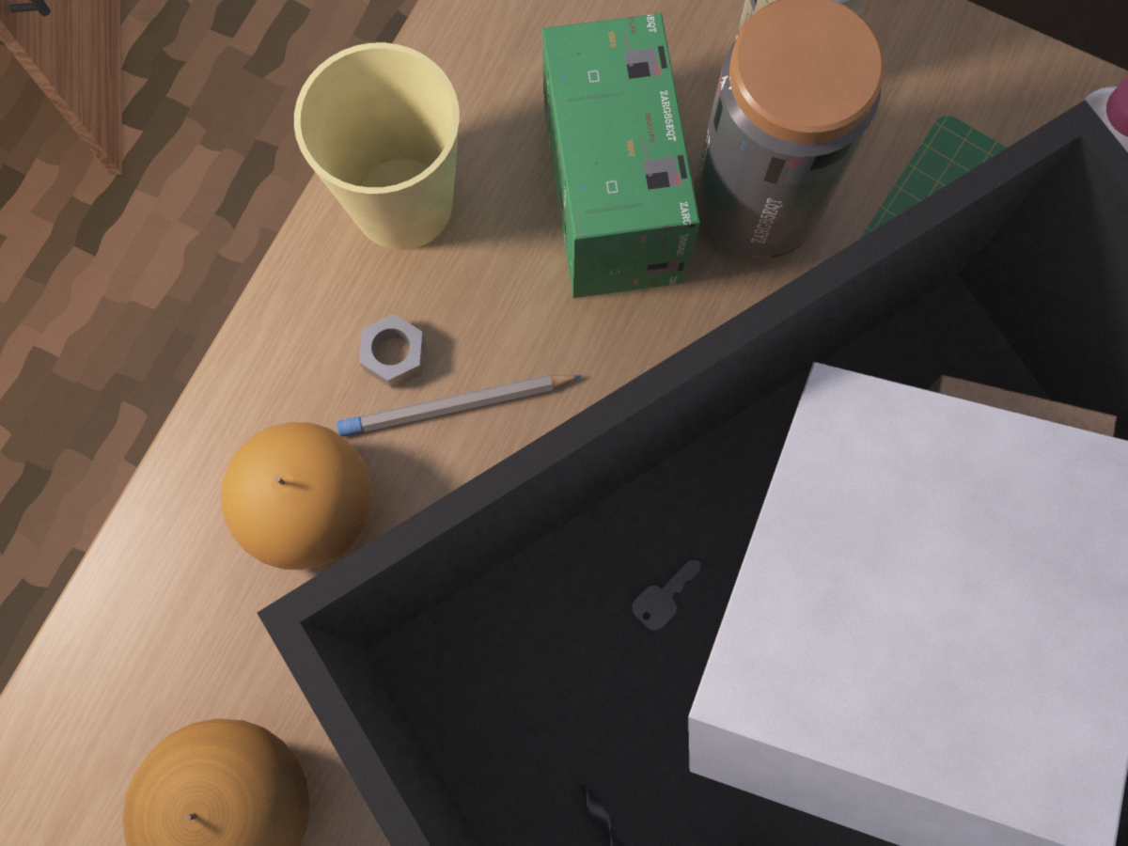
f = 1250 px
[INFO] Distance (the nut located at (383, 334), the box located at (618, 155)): 16.0 centimeters.
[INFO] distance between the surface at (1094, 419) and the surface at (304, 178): 120.1 centimeters.
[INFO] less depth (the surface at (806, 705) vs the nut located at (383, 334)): The surface at (806, 705).
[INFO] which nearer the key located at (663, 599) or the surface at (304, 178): The key located at (663, 599).
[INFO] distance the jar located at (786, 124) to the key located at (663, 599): 24.4 centimeters.
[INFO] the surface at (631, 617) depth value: 64.3 centimeters.
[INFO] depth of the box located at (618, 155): 61.4 centimeters.
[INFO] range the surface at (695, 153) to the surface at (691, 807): 35.4 centimeters.
